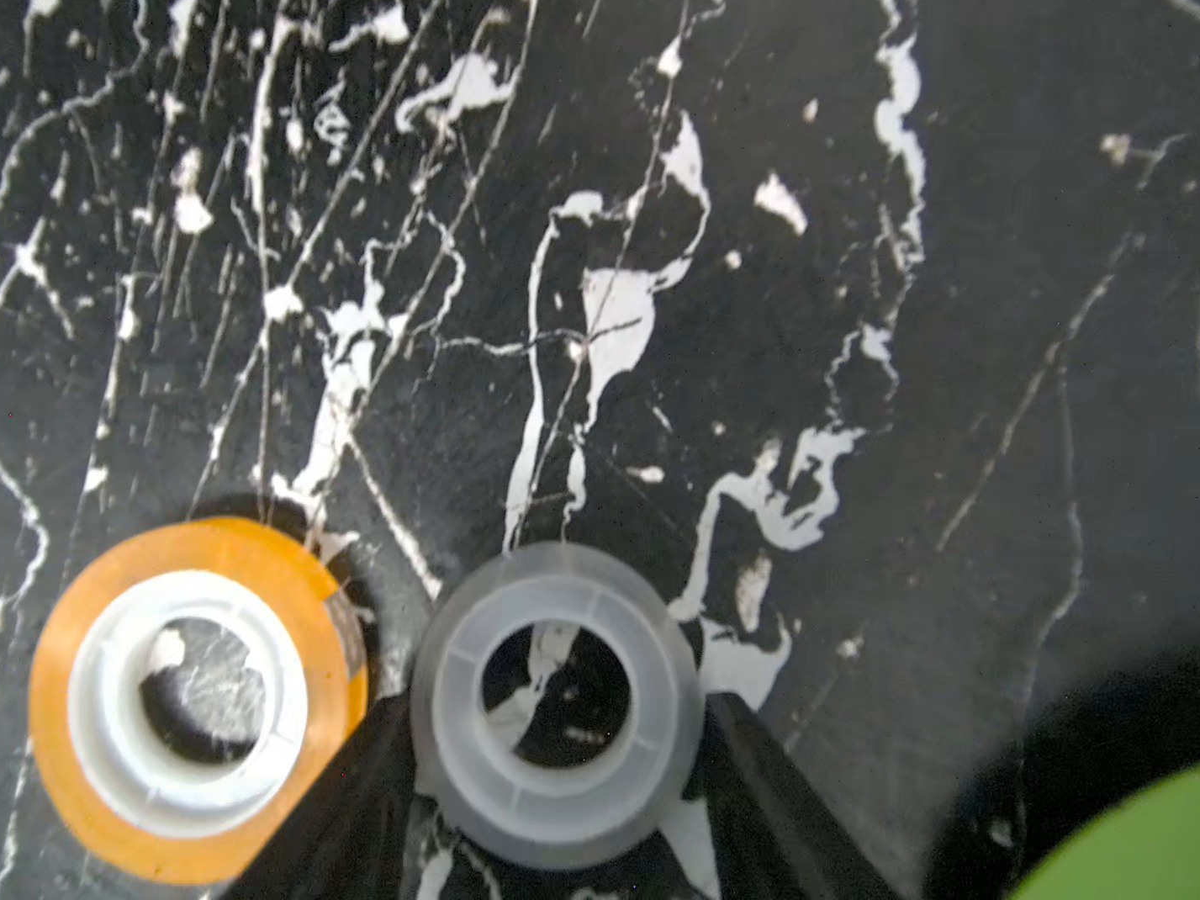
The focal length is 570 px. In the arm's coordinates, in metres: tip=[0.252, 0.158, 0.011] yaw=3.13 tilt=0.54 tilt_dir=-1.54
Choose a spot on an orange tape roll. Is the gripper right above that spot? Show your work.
Orange tape roll: at (176, 817)
Spot straight below the gripper: (563, 717)
Offset right in the image ≈ -0.065 m
Offset up in the image ≈ -0.015 m
Image right, in the arm's axes = (cos(yaw), sin(yaw)) = (cos(3.13), sin(3.13)) = (-1.000, 0.012)
Image up, in the arm's axes = (-sin(yaw), cos(yaw)) = (-0.012, -1.000)
Move = offset right × image right + offset up × image up = -0.065 × (-1.000, 0.012) + (-0.015) × (-0.012, -1.000) = (0.065, 0.014) m
Goal = tip + move = (0.252, 0.158) + (0.065, 0.014) = (0.317, 0.172) m
Distance to move = √(0.065² + 0.014²) = 0.066 m
Lined up (within 0.02 m)? 0.066 ≥ 0.02, so no
